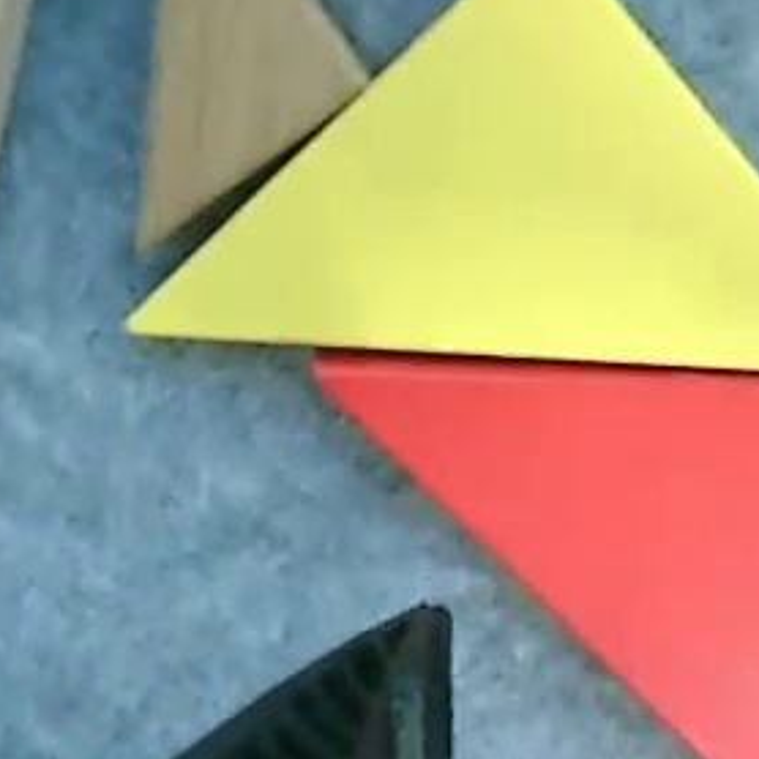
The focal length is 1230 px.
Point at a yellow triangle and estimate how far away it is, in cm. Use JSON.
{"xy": [531, 195], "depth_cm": 14.4}
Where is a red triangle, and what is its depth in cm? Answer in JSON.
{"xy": [670, 509], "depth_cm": 15.6}
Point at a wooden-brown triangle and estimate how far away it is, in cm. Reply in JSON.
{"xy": [252, 58], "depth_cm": 13.8}
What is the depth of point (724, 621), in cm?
16.0
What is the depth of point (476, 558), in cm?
16.4
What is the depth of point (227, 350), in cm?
15.6
